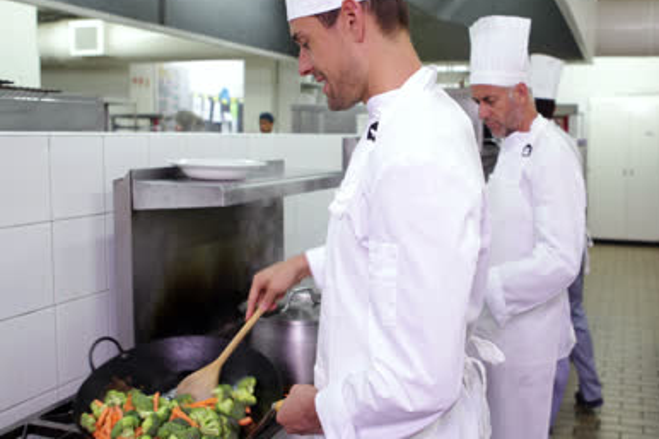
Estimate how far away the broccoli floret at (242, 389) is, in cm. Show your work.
Edge pixels: (249, 376), (249, 405)
True span ≈ 6.1 cm
Span in the image = 405 - 376 = 29 px
Focal length ≈ 680 px
Distance from the camera = focal length · true span / span in the image = 680 · 6.1 / 29 = 143.0 cm
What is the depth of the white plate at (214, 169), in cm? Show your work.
Edge pixels: (174, 165), (266, 165)
True span ≈ 20.9 cm
Span in the image = 266 - 174 = 92 px
Distance from the camera = focal length · true span / span in the image = 680 · 20.9 / 92 = 154.5 cm
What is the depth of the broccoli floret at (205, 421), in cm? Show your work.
Edge pixels: (200, 407), (220, 437)
True span ≈ 6.8 cm
Span in the image = √((220 - 200)² + (437 - 407)²) = 36 px
Distance from the camera = focal length · true span / span in the image = 680 · 6.8 / 36 = 128.4 cm
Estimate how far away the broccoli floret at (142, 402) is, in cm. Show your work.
Edge pixels: (141, 391), (141, 415)
True span ≈ 4.5 cm
Span in the image = 415 - 391 = 24 px
Distance from the camera = focal length · true span / span in the image = 680 · 4.5 / 24 = 127.5 cm
